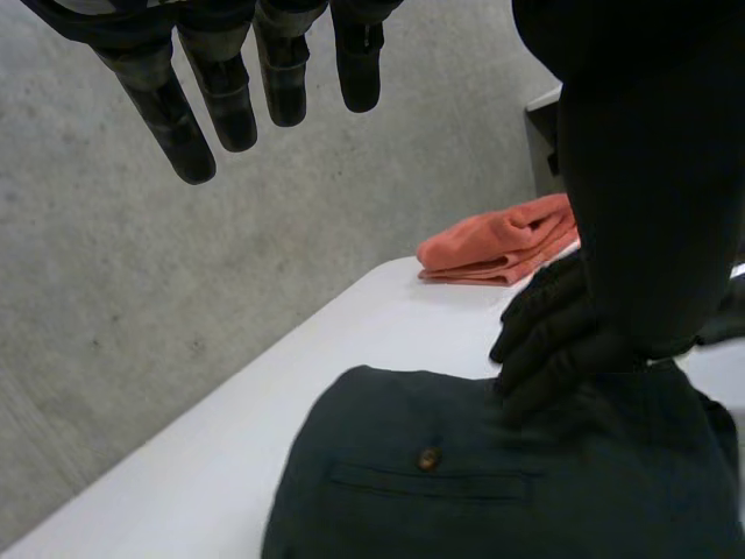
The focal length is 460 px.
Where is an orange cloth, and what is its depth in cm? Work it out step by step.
Position in the image: (499, 245)
Edges: (487, 212), (507, 285)
Span in the image = sqrt((507 - 487)**2 + (285 - 212)**2) = 76 px
Physical span ~ 10.3 cm
Depth = focal length * physical span / span in the image = 460 * 10.3 / 76 = 62.3 cm
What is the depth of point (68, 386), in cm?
56.5
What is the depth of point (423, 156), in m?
1.149
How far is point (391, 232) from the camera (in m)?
1.037
